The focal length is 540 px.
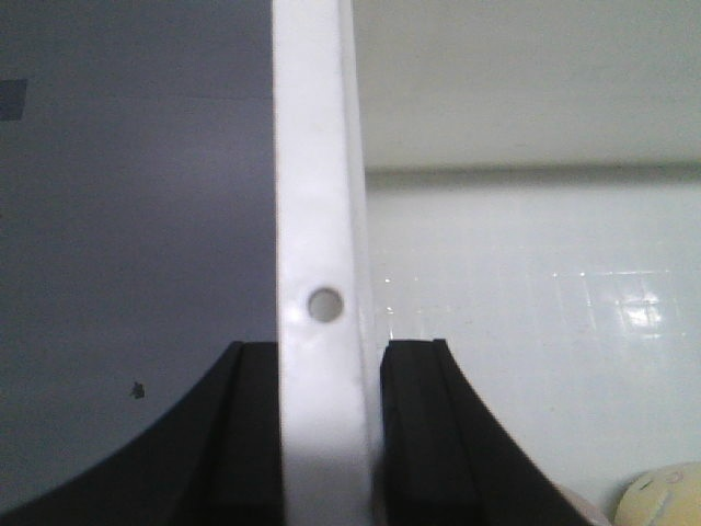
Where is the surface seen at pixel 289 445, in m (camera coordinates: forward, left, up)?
(0.080, 0.007, -0.030)

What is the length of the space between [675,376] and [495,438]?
12.21 inches

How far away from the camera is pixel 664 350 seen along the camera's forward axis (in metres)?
0.334

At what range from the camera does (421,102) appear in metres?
0.276

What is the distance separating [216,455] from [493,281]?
27.1cm

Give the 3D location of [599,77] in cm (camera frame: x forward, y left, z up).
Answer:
(26.9, -12.8, 8.1)

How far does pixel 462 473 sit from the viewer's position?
73 mm

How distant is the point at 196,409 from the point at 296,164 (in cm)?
4.5

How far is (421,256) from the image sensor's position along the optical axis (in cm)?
33.5

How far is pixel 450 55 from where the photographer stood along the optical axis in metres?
0.241

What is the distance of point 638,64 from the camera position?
25.9 centimetres

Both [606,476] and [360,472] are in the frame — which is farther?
[606,476]

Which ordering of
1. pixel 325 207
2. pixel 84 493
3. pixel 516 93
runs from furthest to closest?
pixel 516 93 → pixel 325 207 → pixel 84 493

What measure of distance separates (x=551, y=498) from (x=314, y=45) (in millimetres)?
86

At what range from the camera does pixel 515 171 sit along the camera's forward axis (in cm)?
36.3

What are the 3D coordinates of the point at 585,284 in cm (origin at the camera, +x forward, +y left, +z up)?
(33.5, -15.1, -2.7)

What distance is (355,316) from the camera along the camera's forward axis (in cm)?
8.8

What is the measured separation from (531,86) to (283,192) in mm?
215

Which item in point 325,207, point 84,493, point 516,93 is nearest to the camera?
point 84,493

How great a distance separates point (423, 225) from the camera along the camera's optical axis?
0.342m

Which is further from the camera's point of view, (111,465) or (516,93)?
(516,93)

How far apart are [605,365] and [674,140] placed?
14.5 centimetres

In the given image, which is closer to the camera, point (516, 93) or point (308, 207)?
point (308, 207)
